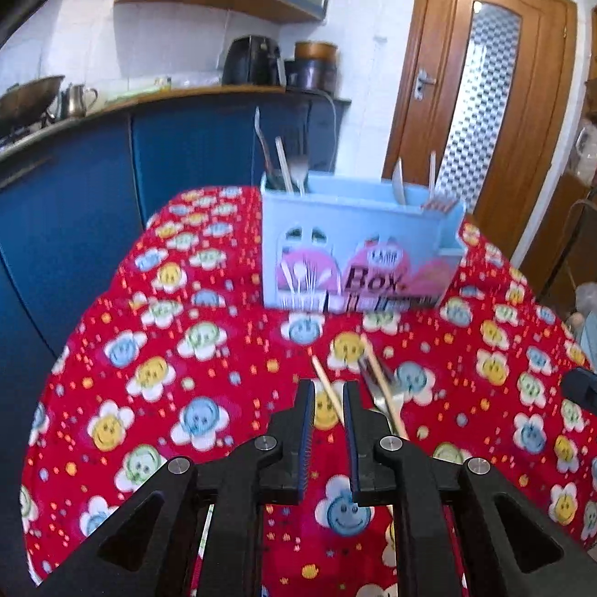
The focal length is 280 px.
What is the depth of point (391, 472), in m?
0.07
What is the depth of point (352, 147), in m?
1.42
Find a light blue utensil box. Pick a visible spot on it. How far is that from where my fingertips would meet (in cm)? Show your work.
Where the fingertips would meet: pixel (330, 388), depth ≈ 13.1 cm
Light blue utensil box: pixel (343, 247), depth ≈ 21.8 cm
Ahead = object depth - fingertip depth = 21.8 - 13.1 = 8.7 cm
Right of the fingertips ≈ 1.0 cm
Down from the fingertips ≈ -8.7 cm
Total distance = √(ahead² + right² + down²) = √(8.7² + 1.0² + (-8.7)²) = 12.3 cm
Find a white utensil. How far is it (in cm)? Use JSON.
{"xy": [280, 146], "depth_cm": 20.3}
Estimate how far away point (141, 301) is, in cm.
24.1
